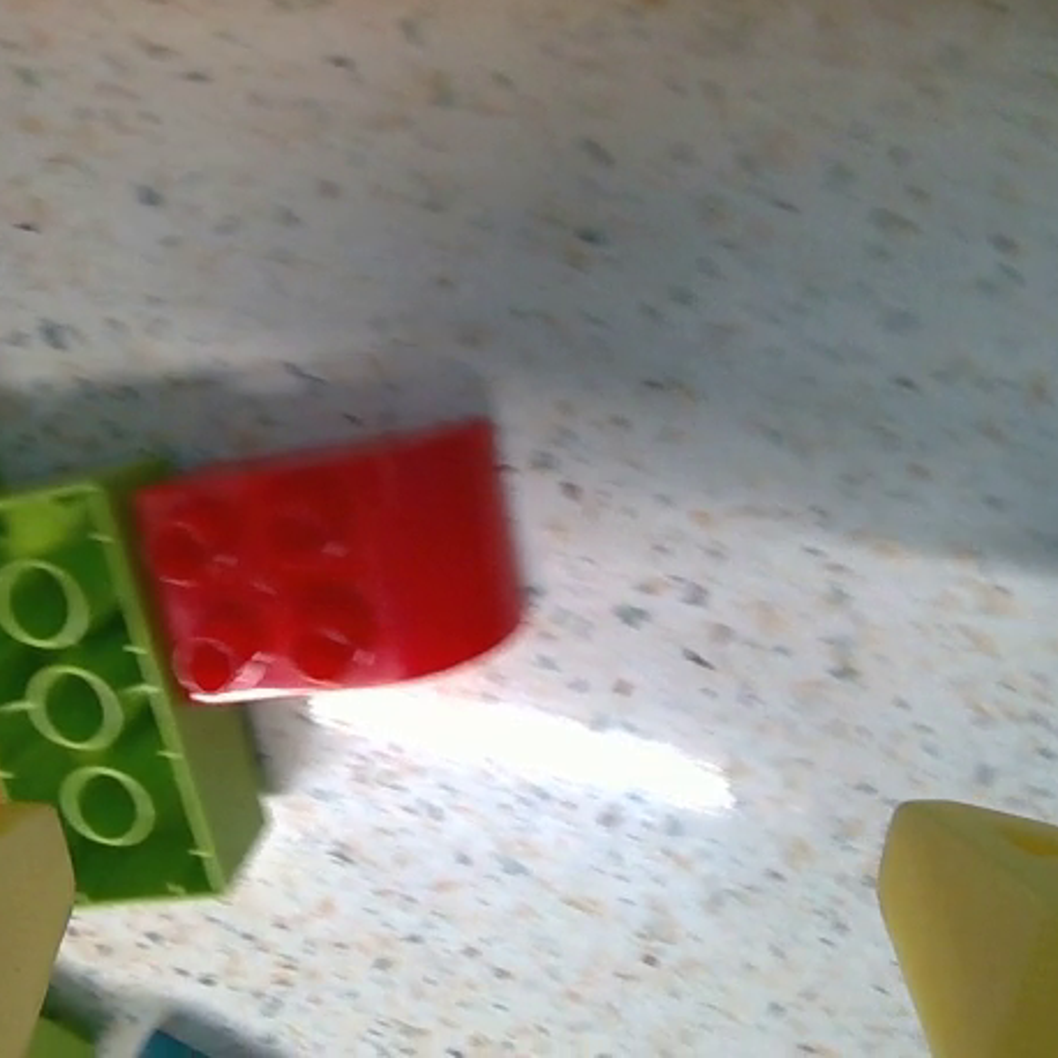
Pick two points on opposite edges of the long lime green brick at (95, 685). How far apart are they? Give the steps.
Physical size ≈ 6.2 cm
Edges: (31, 491), (164, 895)
Size in the image = √((164 - 31)² + (895 - 491)²) = 425 px
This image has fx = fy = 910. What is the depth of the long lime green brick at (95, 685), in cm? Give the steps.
Depth = focal length × physical size / size in the image = 910 × 6.2 / 425 = 13.3 cm
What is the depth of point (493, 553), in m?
0.129
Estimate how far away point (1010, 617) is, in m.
0.127
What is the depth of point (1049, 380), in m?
0.118
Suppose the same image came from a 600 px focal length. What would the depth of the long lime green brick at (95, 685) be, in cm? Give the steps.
Depth = focal length × physical size / size in the image = 600 × 6.2 / 425 = 8.8 cm
